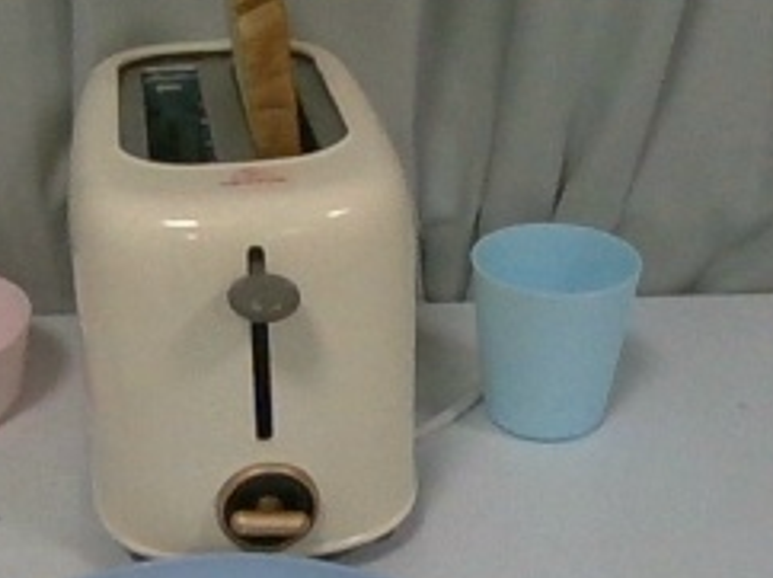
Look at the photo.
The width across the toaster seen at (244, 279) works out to 13 centimetres.
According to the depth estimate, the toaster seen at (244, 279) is 44 centimetres from the camera.
